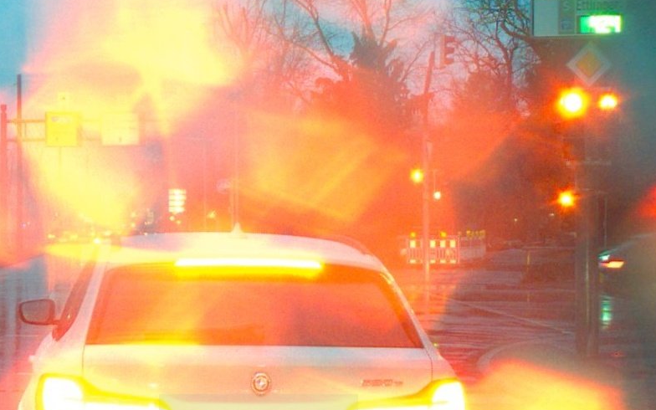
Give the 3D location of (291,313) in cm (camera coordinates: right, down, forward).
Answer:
(-13, 38, 493)

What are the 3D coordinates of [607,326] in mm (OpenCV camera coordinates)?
(981, 412, 4953)

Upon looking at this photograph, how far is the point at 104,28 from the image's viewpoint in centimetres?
6806

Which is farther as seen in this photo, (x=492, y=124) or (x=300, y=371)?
(x=492, y=124)

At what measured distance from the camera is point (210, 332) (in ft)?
16.0

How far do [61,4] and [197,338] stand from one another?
213 ft

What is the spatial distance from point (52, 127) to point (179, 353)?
212 ft

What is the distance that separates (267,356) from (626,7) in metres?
12.8

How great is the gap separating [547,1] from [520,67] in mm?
814

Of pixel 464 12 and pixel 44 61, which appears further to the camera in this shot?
pixel 44 61

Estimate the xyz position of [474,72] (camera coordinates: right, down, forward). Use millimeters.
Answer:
(1786, -1555, 17055)

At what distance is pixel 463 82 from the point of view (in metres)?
17.1

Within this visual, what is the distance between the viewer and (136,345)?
190 inches

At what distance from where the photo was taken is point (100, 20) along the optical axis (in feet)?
223

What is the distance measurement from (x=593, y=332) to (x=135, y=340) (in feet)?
5.38

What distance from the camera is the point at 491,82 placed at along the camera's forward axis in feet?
55.9

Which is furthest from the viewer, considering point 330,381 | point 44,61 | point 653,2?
point 44,61

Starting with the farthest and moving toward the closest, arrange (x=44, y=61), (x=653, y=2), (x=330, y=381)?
(x=44, y=61)
(x=653, y=2)
(x=330, y=381)

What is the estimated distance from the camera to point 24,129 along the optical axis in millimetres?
67665

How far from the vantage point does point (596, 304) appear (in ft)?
16.3

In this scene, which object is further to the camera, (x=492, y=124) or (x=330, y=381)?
(x=492, y=124)

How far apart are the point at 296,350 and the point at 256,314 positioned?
190 millimetres

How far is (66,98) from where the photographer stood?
224 feet
